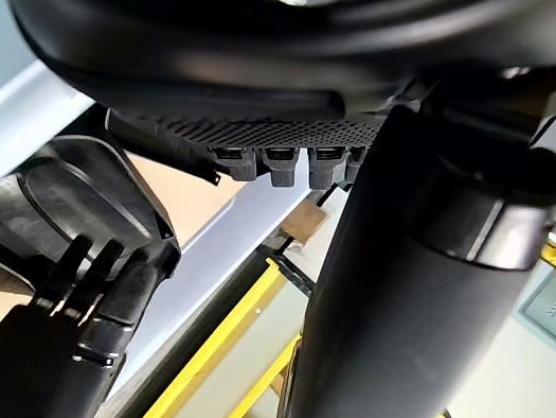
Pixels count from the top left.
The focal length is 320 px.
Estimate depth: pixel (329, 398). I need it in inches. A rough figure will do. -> Roughly 3in.
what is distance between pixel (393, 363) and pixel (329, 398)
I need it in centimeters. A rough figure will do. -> Roughly 2cm.
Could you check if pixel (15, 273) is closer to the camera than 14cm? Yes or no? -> No.
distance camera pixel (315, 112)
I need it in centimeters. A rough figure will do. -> Roughly 6cm.
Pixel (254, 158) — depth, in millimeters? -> Roughly 135mm.
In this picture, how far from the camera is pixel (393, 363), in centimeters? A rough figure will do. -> Roughly 6cm.
